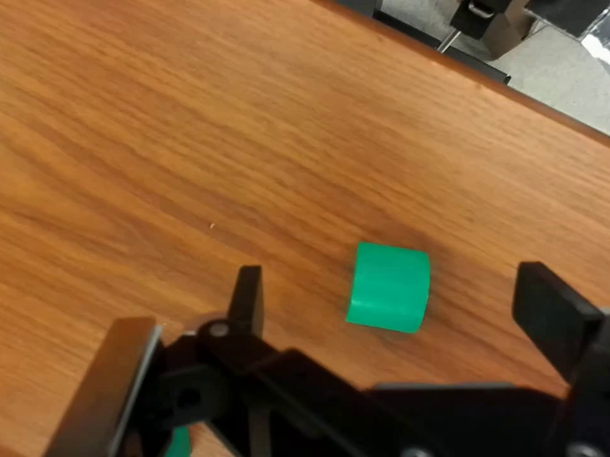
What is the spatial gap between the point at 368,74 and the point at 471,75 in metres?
0.044

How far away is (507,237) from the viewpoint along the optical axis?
0.195m

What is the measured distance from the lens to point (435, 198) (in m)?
0.194

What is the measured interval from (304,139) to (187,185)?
0.054m

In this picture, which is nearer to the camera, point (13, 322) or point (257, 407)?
point (257, 407)

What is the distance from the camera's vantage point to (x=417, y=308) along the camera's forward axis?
0.184 m

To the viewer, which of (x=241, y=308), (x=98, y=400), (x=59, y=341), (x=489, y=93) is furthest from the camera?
(x=59, y=341)

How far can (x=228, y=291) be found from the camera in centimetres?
20.6

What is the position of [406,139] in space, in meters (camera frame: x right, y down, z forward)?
(0.042, -0.037, 0.193)

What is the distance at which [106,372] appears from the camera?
95mm

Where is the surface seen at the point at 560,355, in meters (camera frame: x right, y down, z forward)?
(0.072, 0.036, 0.130)

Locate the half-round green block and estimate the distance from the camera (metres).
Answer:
[388,287], 0.185 metres

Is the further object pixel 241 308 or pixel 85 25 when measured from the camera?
pixel 85 25

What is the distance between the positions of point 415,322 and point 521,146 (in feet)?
0.278

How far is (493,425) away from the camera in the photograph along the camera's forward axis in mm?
83

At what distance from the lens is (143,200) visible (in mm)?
204

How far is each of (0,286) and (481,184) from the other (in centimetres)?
21.9

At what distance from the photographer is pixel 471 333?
199mm
